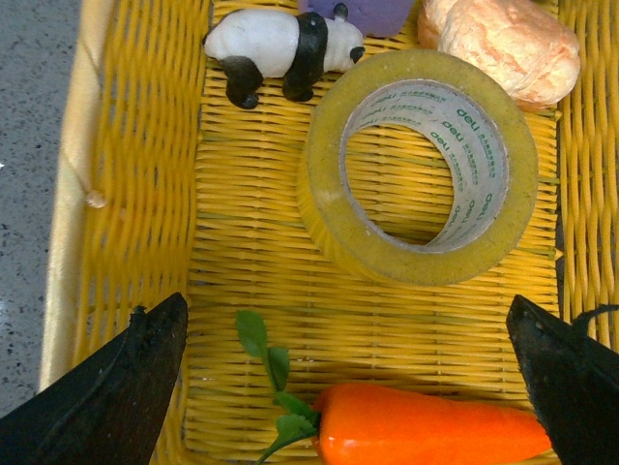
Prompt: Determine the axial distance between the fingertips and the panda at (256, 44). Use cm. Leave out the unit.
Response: 12

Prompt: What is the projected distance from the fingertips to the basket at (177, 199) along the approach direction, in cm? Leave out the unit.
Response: 10

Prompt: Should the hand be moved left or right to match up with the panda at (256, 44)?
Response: left

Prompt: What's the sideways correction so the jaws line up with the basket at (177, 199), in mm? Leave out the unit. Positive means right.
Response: -75

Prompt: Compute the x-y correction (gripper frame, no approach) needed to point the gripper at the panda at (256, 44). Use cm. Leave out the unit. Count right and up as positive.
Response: [-3, 6]

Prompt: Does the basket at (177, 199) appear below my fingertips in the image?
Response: no

